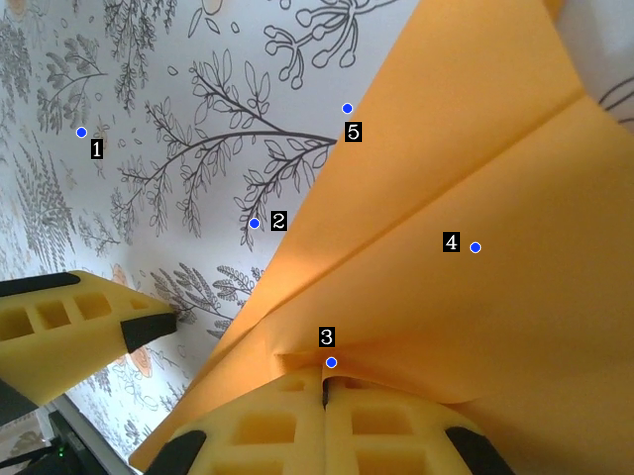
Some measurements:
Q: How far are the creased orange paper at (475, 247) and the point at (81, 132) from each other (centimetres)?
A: around 18.6 cm
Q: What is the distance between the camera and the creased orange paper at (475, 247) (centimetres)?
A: around 6.0 cm
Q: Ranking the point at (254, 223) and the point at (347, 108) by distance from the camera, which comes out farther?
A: the point at (254, 223)
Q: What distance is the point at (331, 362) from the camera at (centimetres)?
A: around 8.3 cm
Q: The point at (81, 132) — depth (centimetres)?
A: around 17.7 cm
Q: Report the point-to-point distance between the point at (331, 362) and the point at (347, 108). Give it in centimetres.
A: around 5.3 cm
